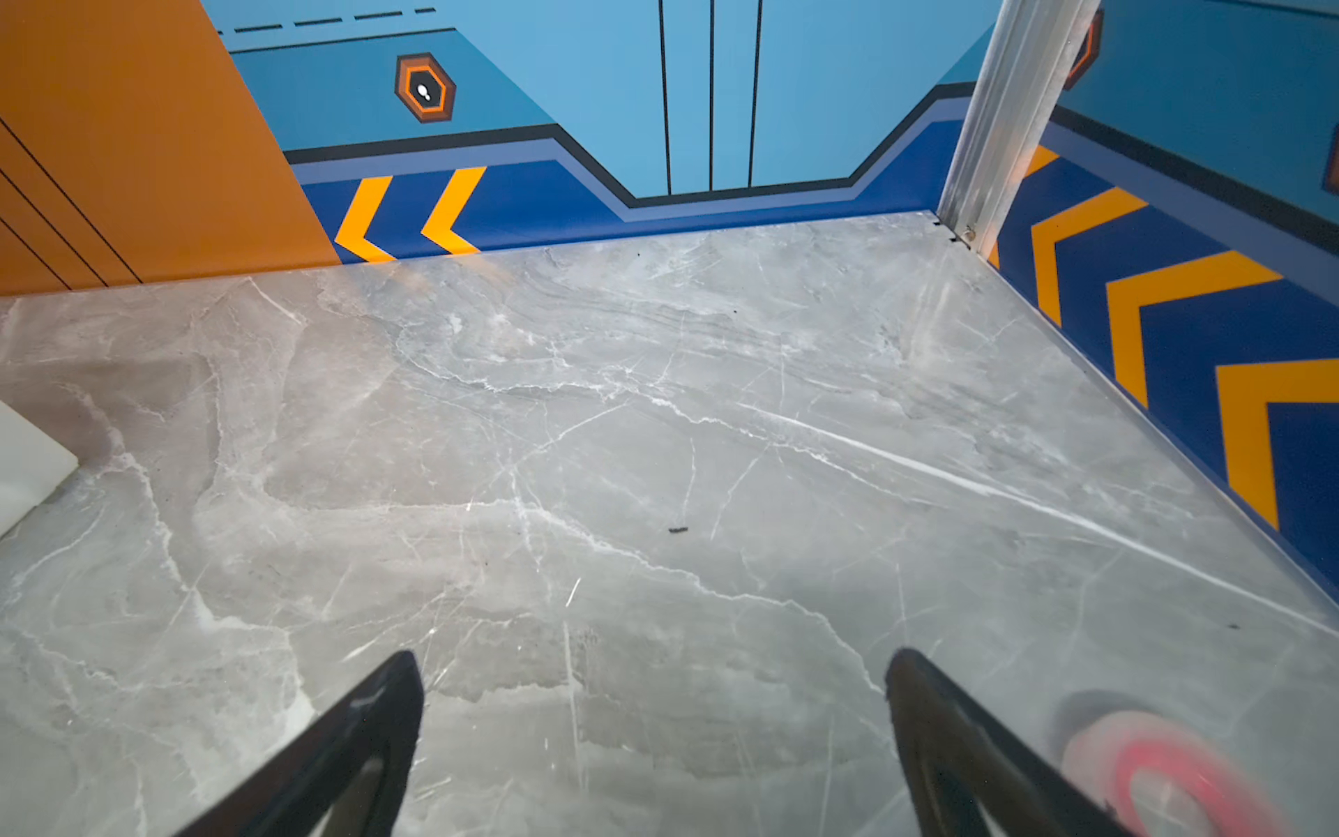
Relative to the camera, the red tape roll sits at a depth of 14.6 cm.
